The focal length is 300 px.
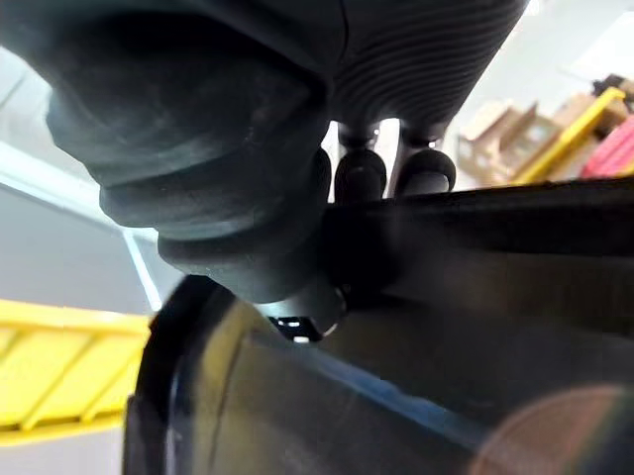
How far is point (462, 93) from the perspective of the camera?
10.3cm

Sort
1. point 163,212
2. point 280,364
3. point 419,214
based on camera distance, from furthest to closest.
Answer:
point 280,364
point 419,214
point 163,212

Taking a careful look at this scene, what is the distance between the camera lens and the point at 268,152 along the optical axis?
62mm

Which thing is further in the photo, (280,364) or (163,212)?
(280,364)

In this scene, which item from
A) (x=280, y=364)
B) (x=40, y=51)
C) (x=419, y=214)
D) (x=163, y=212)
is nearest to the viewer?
(x=40, y=51)

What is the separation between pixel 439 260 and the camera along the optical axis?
0.307ft

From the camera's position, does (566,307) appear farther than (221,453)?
No

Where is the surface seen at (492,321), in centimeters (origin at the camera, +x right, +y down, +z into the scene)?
(5.4, 2.1, 8.8)

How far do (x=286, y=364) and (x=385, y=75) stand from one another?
0.403 feet

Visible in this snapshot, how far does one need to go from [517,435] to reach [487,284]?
4.2 cm

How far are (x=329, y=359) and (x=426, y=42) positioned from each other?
0.364ft

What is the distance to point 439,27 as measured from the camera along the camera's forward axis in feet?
0.240

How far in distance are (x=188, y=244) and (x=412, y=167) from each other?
0.330ft

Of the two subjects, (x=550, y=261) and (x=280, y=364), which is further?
(x=280, y=364)

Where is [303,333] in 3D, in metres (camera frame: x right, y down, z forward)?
(-0.002, 0.030, 0.106)

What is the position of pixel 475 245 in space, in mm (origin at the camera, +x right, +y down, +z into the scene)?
(48, -1, 86)

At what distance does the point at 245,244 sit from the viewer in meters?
0.073

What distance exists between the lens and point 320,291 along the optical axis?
0.099 metres

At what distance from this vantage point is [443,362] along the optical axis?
0.313 feet

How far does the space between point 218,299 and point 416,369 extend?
12.9cm

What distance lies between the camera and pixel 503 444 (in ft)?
0.277

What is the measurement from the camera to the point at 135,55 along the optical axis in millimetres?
45

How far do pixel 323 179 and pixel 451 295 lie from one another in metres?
0.055
